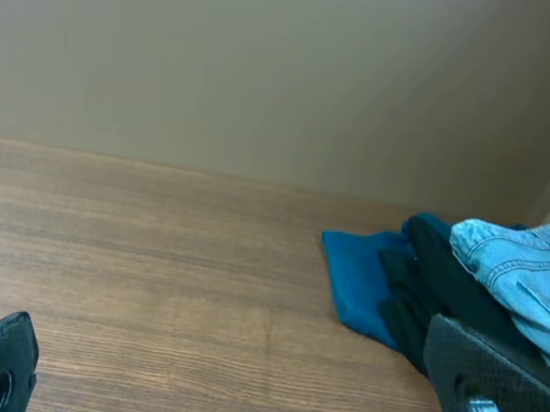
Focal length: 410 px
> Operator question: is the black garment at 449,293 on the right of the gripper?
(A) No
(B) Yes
B
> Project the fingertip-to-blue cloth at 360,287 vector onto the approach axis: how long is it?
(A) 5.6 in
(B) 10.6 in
B
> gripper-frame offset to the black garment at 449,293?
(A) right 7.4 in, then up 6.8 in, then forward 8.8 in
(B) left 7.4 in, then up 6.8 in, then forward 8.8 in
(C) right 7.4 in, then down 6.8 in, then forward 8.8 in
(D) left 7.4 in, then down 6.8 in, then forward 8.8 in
C
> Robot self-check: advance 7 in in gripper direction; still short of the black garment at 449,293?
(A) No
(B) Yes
B
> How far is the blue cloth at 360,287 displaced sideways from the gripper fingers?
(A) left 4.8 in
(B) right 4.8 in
B
